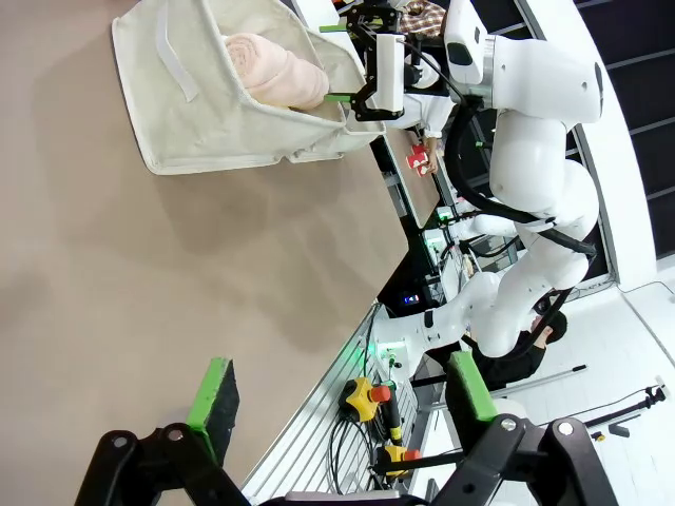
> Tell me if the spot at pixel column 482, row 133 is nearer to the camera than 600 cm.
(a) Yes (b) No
(a)
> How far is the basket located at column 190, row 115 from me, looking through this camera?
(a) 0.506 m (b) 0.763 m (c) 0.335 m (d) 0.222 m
(c)
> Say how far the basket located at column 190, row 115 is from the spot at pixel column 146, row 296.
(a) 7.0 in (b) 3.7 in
(a)
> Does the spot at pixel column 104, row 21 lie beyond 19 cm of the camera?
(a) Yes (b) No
(a)
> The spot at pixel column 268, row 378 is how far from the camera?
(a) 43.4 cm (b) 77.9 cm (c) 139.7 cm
(a)
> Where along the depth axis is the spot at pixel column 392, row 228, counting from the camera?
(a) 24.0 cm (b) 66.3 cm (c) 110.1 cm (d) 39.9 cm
(c)
